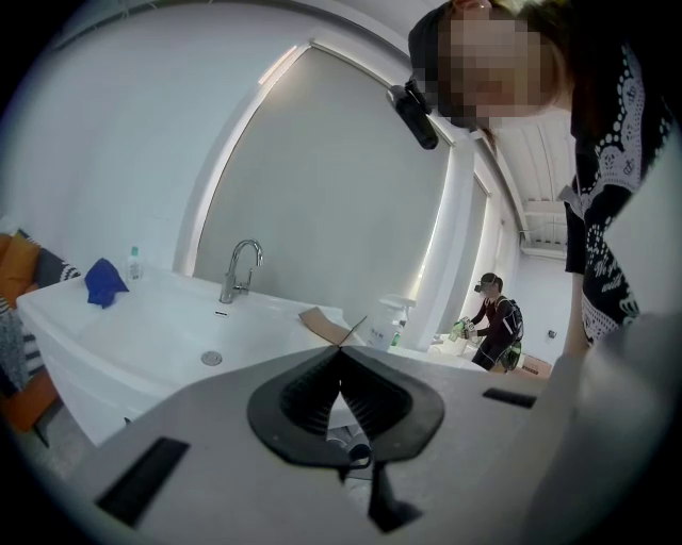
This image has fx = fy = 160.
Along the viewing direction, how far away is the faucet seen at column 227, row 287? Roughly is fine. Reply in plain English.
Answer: The faucet seen at column 227, row 287 sits 519 millimeters from the camera.
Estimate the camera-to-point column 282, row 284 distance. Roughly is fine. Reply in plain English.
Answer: From where the picture was taken, point column 282, row 284 is about 853 millimeters away.
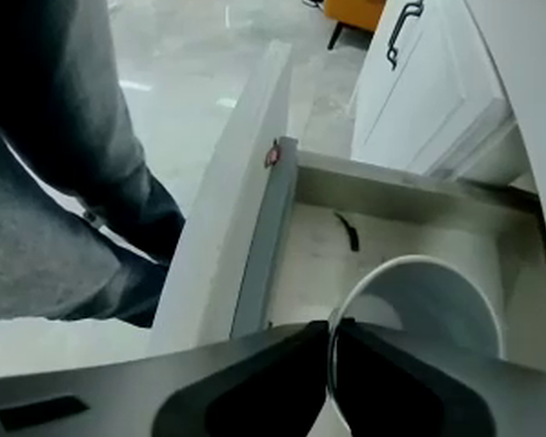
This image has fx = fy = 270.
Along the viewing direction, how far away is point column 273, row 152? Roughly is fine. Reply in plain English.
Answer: Point column 273, row 152 sits 152 millimeters from the camera.
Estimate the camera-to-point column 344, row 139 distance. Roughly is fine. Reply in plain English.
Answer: From where the picture was taken, point column 344, row 139 is about 891 millimeters away.
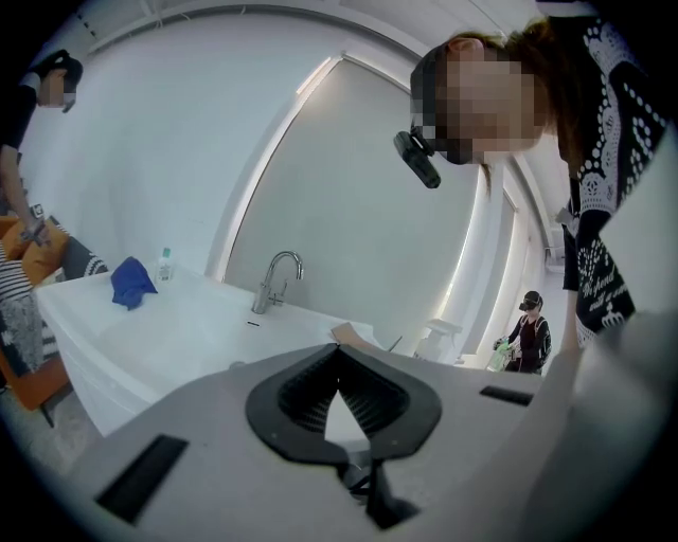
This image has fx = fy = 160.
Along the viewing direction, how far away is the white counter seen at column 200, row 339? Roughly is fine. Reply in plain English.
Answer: The white counter seen at column 200, row 339 sits 336 millimeters from the camera.
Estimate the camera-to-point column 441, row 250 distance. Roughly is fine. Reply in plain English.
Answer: From where the picture was taken, point column 441, row 250 is about 1098 millimeters away.
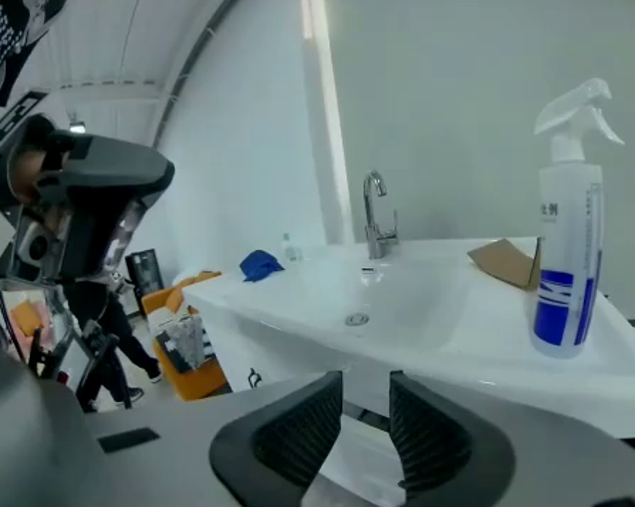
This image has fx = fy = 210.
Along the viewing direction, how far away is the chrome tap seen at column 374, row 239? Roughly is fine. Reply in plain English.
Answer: The chrome tap seen at column 374, row 239 sits 641 millimeters from the camera.
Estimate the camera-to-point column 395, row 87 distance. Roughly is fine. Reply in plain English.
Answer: From where the picture was taken, point column 395, row 87 is about 702 millimeters away.
